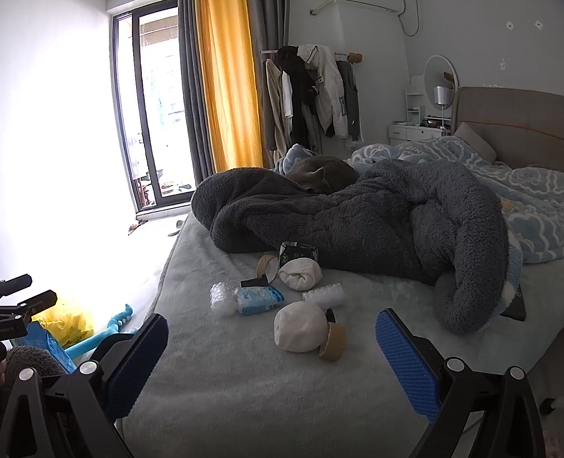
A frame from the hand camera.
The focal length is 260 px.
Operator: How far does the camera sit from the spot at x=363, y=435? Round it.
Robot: 18 cm
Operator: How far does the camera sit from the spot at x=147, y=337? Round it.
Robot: 8 cm
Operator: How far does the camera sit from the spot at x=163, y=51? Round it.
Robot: 185 cm
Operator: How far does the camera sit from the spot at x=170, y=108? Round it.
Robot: 212 cm
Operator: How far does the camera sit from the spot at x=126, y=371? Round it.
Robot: 6 cm
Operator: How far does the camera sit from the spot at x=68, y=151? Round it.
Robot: 119 cm
